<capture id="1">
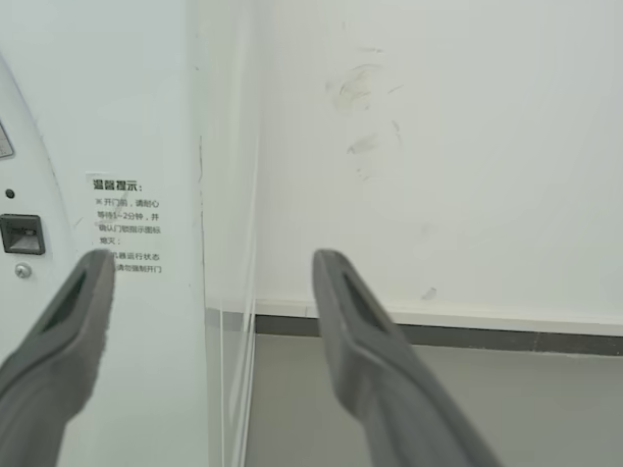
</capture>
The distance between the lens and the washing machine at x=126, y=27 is 18 centimeters.
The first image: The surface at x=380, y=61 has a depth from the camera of 79 centimeters.
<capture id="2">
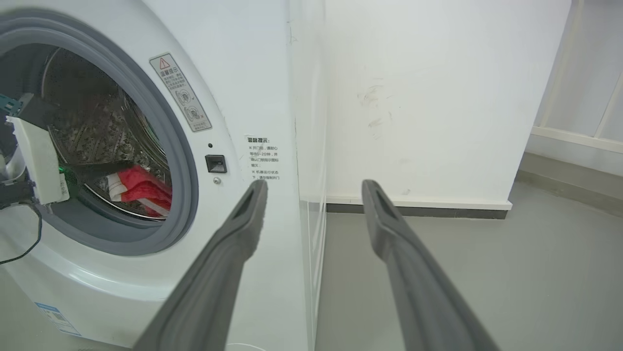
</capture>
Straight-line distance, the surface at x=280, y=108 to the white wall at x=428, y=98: 71 centimeters.
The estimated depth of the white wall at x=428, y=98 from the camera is 76 centimeters.
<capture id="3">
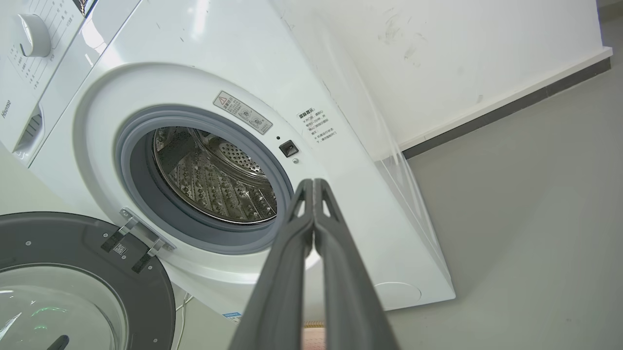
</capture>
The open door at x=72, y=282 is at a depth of 42 centimeters.
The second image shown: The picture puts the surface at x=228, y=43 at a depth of 20 centimeters.
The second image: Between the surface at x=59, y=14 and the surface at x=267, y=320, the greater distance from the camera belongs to the surface at x=267, y=320.
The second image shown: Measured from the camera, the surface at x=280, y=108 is 22 centimeters away.
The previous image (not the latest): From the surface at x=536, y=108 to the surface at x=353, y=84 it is 59 centimeters.
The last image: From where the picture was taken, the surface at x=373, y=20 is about 74 centimeters away.
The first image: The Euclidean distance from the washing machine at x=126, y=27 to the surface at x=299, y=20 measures 63 centimeters.
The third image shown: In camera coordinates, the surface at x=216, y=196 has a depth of 78 centimeters.
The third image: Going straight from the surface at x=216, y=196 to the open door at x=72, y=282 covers 40 centimeters.
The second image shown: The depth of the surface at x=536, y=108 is 73 centimeters.
